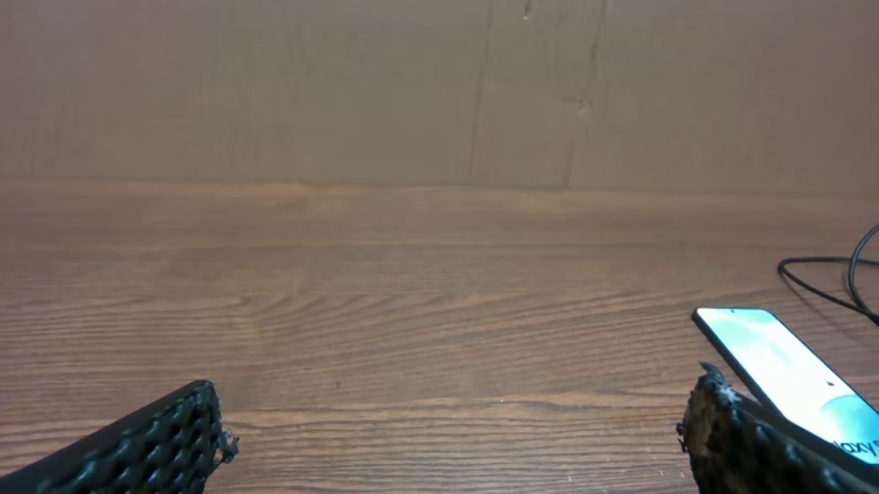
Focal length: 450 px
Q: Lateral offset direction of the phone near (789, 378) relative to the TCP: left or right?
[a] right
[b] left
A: a
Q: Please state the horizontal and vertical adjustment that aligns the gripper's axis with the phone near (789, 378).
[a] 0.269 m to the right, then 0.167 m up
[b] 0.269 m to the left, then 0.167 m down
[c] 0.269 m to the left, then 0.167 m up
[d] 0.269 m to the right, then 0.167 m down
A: d
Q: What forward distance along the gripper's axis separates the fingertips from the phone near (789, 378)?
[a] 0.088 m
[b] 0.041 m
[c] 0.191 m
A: c
